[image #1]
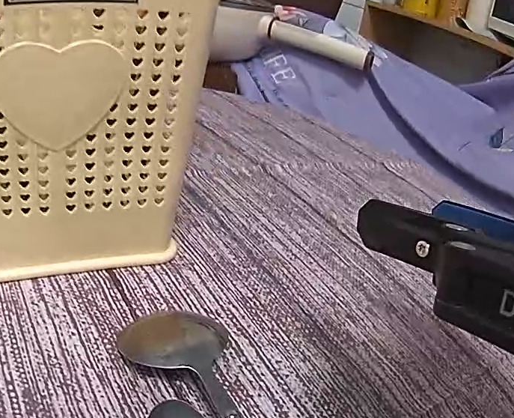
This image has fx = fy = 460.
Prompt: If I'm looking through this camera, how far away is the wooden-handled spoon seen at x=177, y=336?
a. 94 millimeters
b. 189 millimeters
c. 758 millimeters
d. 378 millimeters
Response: b

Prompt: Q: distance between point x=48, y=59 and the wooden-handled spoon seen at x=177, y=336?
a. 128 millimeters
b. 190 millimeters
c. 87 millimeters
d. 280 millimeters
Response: a

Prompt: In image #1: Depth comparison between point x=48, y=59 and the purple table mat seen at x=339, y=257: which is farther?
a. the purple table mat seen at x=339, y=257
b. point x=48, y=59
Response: a

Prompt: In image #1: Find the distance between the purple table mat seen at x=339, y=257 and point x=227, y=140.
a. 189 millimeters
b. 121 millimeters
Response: a

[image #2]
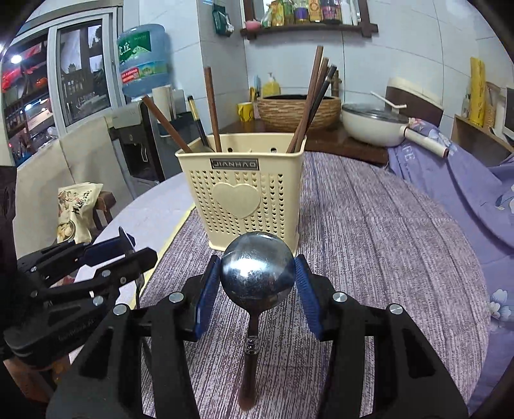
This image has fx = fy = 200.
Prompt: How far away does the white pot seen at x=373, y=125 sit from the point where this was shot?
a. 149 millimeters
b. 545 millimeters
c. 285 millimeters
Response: b

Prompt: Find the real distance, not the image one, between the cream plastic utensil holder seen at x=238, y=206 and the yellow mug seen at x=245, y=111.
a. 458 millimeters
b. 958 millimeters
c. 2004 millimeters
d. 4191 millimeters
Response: b

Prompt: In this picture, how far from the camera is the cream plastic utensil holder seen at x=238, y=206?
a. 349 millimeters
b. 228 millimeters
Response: b

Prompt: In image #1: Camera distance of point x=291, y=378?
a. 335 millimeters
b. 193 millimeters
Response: b

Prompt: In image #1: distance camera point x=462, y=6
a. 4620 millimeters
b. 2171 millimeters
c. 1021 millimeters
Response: c

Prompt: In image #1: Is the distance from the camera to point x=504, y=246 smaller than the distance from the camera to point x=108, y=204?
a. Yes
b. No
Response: a

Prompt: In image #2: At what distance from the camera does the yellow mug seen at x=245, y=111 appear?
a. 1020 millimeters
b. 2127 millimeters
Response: a

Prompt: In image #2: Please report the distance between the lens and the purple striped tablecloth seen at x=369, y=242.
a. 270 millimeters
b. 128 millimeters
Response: a

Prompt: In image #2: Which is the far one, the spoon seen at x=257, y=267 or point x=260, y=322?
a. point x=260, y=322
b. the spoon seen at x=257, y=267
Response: a

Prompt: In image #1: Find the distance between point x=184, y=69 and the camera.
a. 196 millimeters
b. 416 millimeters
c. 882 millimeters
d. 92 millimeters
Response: a

